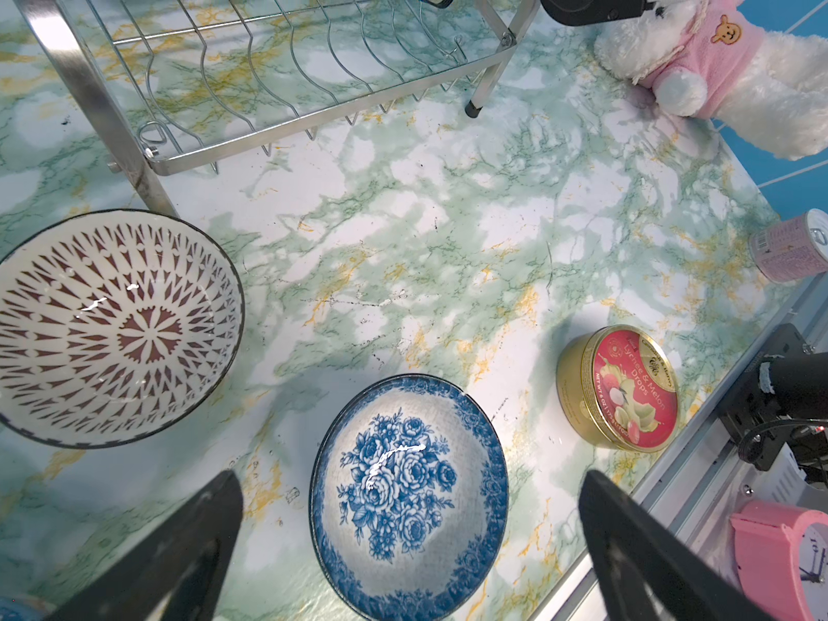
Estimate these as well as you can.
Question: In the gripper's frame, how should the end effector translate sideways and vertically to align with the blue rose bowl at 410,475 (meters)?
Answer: 0.005 m to the right; 0.131 m down

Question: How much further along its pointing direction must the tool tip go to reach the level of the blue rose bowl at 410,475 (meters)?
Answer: 0.102 m

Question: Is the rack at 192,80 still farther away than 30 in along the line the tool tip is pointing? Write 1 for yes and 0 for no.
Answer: 0

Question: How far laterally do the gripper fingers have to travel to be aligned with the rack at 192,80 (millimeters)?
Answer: 178 mm to the left

